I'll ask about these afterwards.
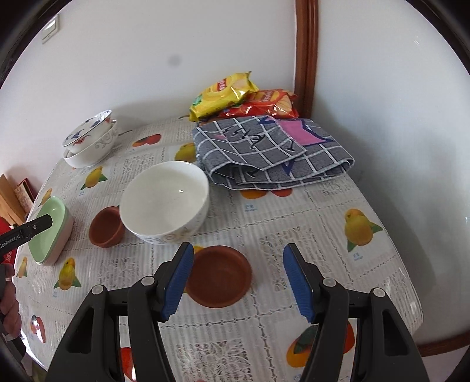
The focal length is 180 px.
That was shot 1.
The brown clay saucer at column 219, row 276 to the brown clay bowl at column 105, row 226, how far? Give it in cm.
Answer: roughly 20.0cm
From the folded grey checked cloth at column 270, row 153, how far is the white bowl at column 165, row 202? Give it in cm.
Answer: roughly 19.3cm
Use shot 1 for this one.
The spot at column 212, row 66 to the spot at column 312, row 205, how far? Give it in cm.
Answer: roughly 48.2cm
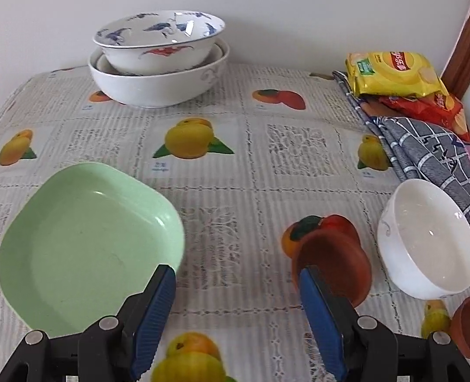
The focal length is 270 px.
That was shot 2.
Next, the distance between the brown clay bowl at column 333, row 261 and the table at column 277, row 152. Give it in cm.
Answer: roughly 14.8cm
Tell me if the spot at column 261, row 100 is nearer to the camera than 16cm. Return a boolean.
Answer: false
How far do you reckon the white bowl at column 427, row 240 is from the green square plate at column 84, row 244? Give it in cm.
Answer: roughly 33.6cm
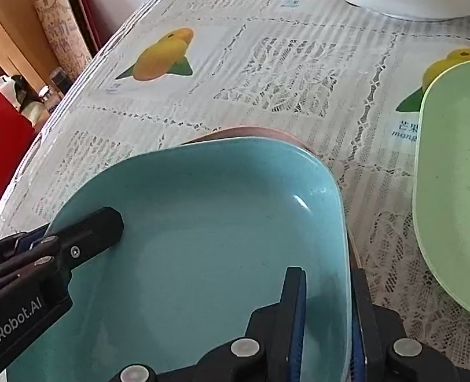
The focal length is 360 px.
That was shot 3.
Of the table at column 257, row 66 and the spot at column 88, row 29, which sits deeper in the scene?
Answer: the spot at column 88, row 29
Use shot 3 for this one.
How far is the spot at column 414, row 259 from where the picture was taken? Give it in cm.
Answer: roughly 14.3cm
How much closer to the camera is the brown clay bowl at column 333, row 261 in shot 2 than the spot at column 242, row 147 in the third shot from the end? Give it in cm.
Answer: 9.9cm
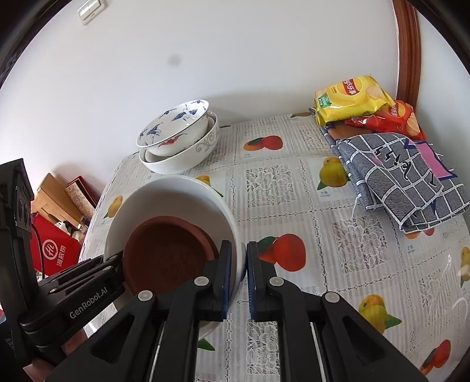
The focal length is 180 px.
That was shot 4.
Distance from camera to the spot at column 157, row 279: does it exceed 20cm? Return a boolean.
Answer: false
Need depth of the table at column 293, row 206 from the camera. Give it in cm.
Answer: roughly 26.7cm
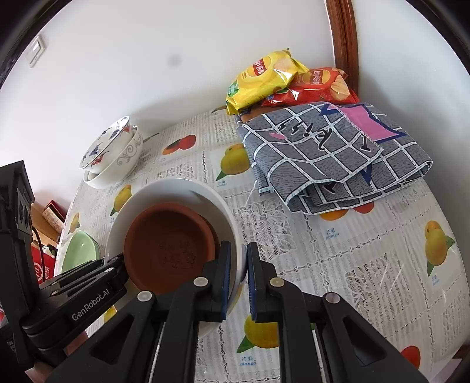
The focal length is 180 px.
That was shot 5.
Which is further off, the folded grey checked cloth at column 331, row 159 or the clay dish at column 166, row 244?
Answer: the folded grey checked cloth
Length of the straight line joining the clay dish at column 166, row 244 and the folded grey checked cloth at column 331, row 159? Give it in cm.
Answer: roughly 21.4cm
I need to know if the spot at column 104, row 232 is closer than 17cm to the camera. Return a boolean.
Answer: false
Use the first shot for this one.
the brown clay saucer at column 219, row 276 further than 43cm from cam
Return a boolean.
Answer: false
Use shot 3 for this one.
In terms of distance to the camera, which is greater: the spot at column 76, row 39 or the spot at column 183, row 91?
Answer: the spot at column 76, row 39
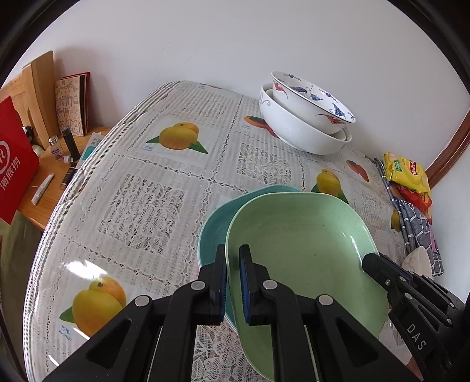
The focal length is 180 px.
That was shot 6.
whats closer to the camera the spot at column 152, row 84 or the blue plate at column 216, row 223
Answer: the blue plate at column 216, row 223
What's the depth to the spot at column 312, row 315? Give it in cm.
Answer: roughly 6.2cm
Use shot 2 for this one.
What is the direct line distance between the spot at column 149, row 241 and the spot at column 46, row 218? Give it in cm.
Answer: roughly 10.1cm
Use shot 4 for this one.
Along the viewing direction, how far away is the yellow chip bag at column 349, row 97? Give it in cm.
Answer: roughly 27.9cm
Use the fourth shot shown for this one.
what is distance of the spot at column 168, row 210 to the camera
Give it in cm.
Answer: roughly 14.6cm
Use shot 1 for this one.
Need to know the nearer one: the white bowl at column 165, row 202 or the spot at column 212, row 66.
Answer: the white bowl at column 165, row 202
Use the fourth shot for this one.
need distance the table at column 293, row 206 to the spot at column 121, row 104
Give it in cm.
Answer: roughly 53.5cm
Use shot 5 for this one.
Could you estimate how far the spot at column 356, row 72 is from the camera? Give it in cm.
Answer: roughly 34.2cm
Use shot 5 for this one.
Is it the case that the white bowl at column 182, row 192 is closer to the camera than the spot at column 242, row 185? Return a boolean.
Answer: true
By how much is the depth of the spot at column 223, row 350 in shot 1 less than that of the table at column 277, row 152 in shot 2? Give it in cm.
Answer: 16.7cm
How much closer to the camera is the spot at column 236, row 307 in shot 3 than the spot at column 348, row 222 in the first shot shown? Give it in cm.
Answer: 9.0cm
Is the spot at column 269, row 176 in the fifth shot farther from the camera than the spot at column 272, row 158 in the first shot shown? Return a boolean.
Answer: false
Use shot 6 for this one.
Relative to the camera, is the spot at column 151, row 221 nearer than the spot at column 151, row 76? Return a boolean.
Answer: true
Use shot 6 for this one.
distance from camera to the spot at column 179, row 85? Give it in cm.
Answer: roughly 33.3cm
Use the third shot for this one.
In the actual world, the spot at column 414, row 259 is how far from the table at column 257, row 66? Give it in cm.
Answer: roughly 16.9cm
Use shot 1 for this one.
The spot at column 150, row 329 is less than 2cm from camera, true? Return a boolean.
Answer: false
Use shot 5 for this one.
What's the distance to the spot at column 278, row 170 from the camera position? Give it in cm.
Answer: roughly 18.5cm
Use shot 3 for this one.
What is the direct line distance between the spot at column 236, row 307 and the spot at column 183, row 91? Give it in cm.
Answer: roughly 16.9cm
